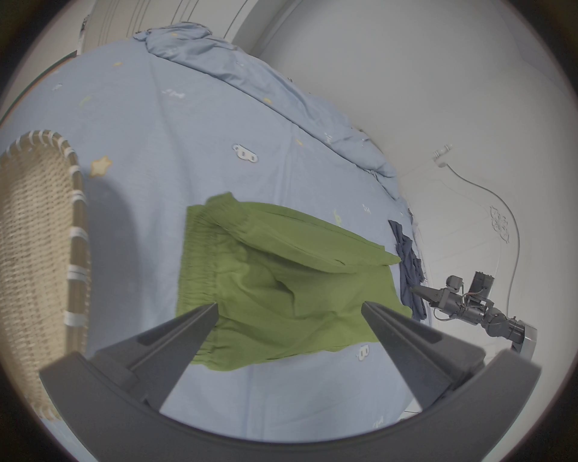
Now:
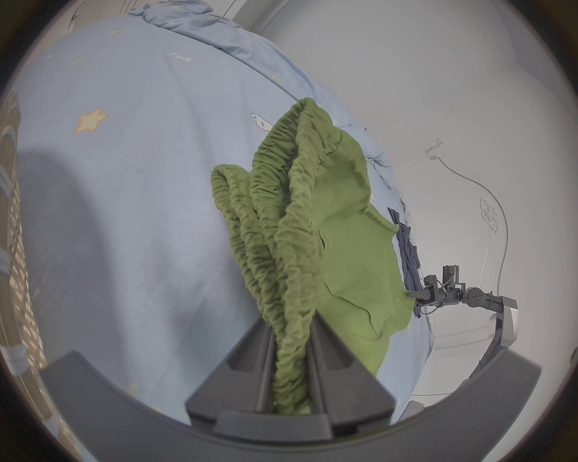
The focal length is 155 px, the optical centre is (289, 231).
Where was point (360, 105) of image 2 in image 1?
[366, 114]
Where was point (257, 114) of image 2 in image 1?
[240, 144]
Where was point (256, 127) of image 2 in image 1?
[236, 158]
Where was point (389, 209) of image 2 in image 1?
[390, 222]
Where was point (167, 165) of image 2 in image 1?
[156, 204]
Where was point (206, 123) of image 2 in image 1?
[188, 163]
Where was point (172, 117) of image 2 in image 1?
[162, 161]
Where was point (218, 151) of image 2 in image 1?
[197, 188]
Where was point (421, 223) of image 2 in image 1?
[430, 232]
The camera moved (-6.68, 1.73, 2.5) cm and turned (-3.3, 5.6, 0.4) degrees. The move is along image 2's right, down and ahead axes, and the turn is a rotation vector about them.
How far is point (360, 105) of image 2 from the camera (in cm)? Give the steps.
In image 1: (366, 114)
Lens distortion: too large to triangulate
Estimated depth ≈ 112.2 cm
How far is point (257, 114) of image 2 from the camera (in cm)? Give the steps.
In image 1: (240, 144)
Lens distortion: too large to triangulate
Estimated depth ≈ 21.7 cm
